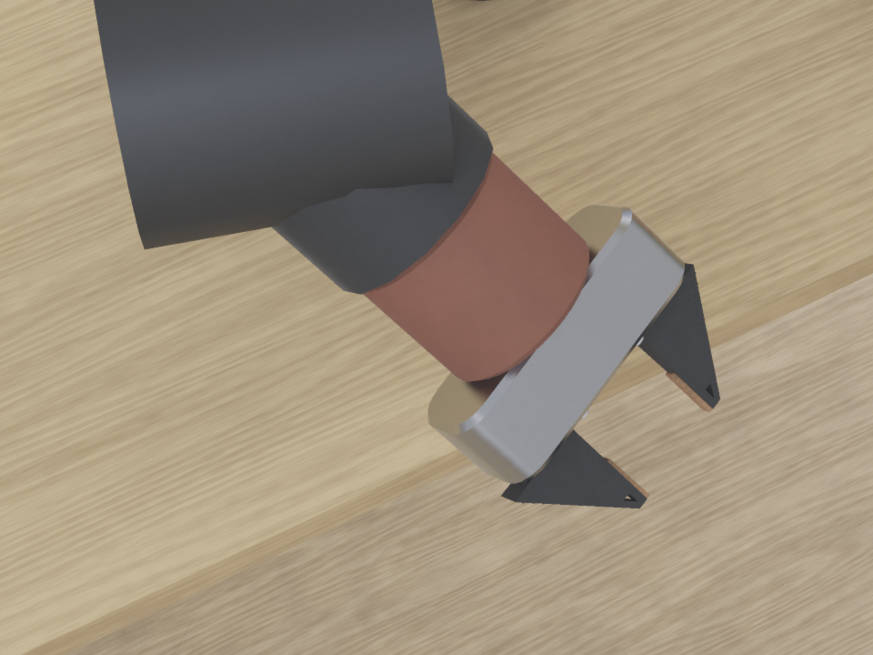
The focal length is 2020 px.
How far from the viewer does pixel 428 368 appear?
897 millimetres

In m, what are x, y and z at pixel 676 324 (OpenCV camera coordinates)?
(0.090, -0.001, 0.756)

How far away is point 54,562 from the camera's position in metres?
0.86

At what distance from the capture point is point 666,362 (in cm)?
75.6

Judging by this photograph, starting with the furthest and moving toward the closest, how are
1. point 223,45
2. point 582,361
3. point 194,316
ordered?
point 194,316 > point 582,361 > point 223,45

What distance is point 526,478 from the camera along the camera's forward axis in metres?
0.72

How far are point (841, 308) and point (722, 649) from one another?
1.160ft

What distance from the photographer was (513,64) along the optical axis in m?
0.96

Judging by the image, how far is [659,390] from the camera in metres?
1.87

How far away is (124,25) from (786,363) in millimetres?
1315

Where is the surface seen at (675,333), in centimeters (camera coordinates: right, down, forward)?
(8.9, 0.2, 75.6)

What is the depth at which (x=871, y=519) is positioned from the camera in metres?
1.82

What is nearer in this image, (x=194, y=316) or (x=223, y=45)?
(x=223, y=45)

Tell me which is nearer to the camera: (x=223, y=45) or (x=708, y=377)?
(x=223, y=45)

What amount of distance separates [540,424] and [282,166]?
13.9 centimetres

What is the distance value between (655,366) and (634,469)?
0.93 meters

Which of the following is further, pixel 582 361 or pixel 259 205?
pixel 582 361

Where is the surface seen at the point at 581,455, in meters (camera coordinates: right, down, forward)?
(0.054, 0.047, 0.746)

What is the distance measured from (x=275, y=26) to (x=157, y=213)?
72 millimetres

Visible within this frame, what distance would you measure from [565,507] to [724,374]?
0.20 meters

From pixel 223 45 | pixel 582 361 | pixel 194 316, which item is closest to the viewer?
pixel 223 45

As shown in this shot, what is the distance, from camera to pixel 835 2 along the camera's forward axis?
3.215 ft

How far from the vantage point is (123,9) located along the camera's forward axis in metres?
0.64
